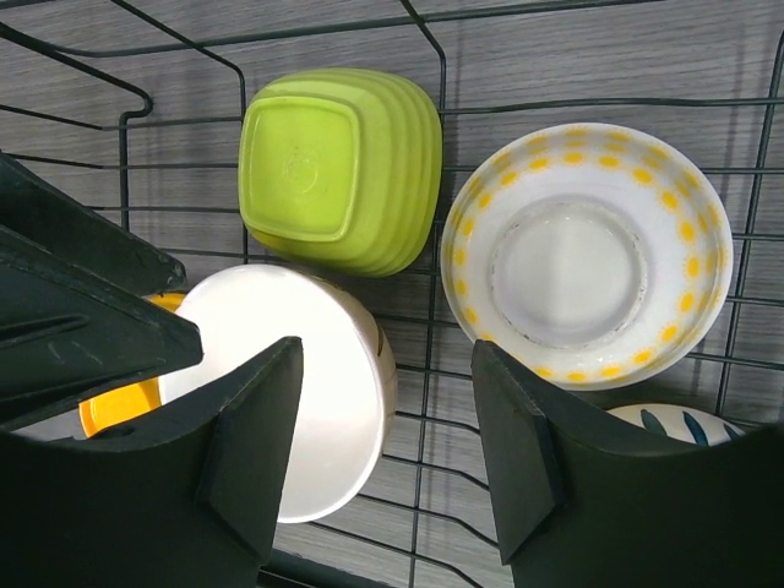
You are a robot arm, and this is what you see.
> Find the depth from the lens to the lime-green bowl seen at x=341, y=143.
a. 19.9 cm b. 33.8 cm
a
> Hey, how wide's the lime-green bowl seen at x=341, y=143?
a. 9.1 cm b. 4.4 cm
a
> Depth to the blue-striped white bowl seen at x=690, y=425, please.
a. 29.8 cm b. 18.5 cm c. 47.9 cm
b
